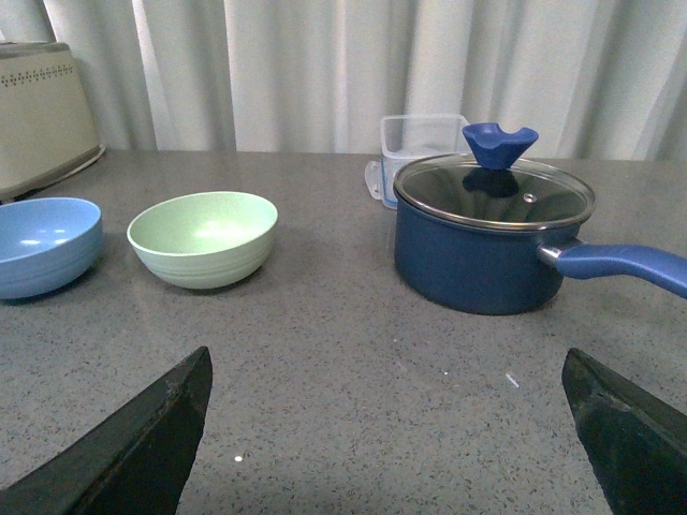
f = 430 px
Input: Which side of the fingers is the green bowl at pixel (201, 240) on, and how far over, in centimetres?
Output: From here, 15.9 cm to the left.
Input: Which side of the fingers is the long handle at pixel (581, 260) on, and how far over, in centimetres?
Output: From here, 15.6 cm to the right.
Input: Approach-axis distance from fingertips to the green bowl at pixel (201, 240), please. (in centimetres)
Output: That'd be 32.4 cm.
Input: Going 30 cm along the direction the fingers point: short of the long handle at pixel (581, 260) still?
Output: Nope.
